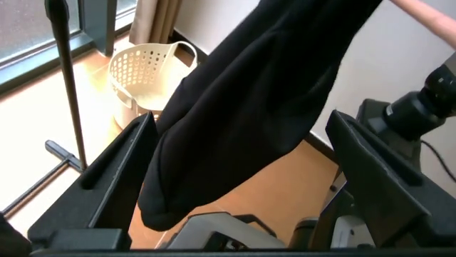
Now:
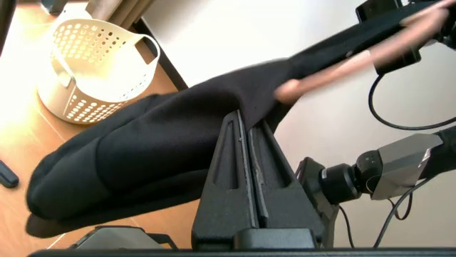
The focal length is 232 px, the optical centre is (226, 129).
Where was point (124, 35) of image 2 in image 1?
[162, 49]
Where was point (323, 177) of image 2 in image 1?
[389, 113]
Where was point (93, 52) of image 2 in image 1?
[144, 74]
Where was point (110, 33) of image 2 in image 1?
[152, 52]
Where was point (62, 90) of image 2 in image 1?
[129, 111]
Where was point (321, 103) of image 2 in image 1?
[379, 39]
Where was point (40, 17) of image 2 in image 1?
[100, 61]
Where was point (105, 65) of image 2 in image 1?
[157, 81]
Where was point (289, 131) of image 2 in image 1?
[351, 84]
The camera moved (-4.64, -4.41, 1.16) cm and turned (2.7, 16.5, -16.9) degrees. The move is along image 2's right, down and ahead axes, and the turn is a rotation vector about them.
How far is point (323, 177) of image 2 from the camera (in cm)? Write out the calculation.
In image 1: (389, 113)
Lens distortion: small
With the camera's turn undone = (389, 113) rotated by (-2.7, -16.5, 16.9) degrees = (302, 158)
Disparity in x = 302 - 323 = -21 px
Pixels from centre = 302 - 226 = 76 px
Depth = (focal length * move right - pixels from centre * move ahead) / disparity = (232 * (-4.64) - 76 * 1.16) / (-21) = (-1076.48 - 88.16) / (-21) = -1164.64 / (-21) = 55.5 cm
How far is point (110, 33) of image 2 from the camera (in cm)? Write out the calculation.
In image 1: (152, 52)
Lens distortion: small
With the camera's turn undone = (152, 52) rotated by (-2.7, -16.5, 16.9) degrees = (101, 24)
Disparity in x = 101 - 110 = -9 px, too small to triangulate
Depth ~ 101.8 cm
